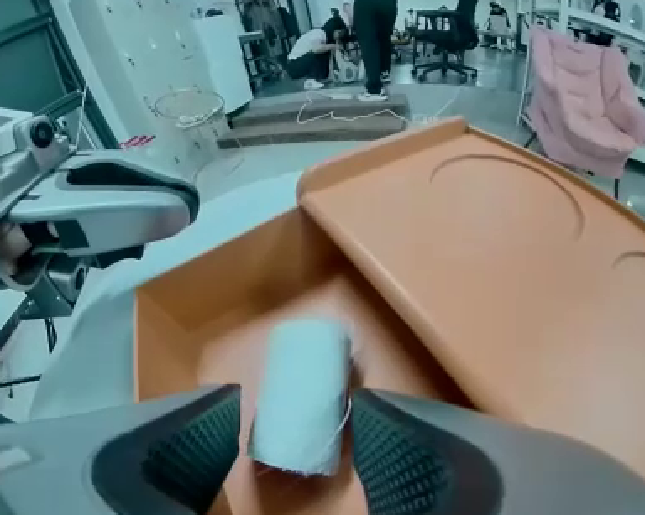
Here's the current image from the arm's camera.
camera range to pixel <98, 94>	1.6 metres
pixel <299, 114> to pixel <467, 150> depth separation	2.1 metres
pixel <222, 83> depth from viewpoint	2.3 metres
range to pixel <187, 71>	1.9 metres
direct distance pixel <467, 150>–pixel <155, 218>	0.2 metres
